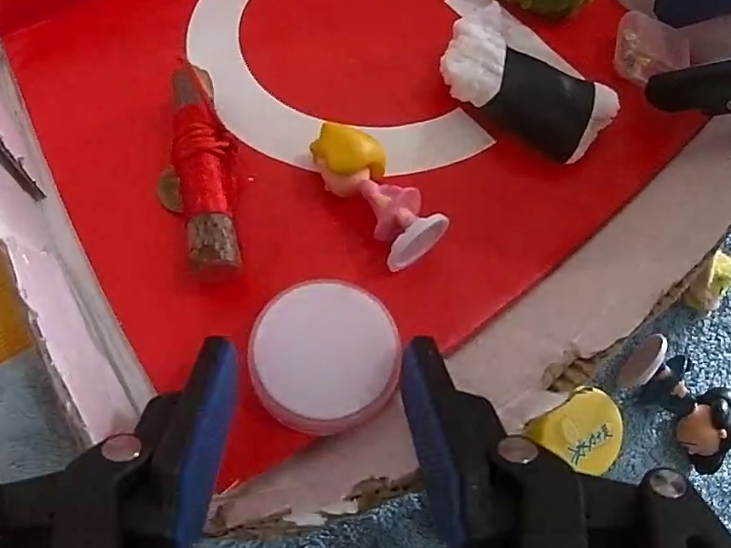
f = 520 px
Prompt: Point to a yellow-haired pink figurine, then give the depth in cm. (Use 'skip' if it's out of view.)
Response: x=369, y=182, 14.6 centimeters

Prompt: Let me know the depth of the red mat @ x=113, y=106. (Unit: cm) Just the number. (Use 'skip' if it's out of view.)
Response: 17.8

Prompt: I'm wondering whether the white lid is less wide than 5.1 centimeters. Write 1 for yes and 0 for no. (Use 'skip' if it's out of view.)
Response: 1

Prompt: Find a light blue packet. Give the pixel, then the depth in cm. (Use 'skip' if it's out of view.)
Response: skip

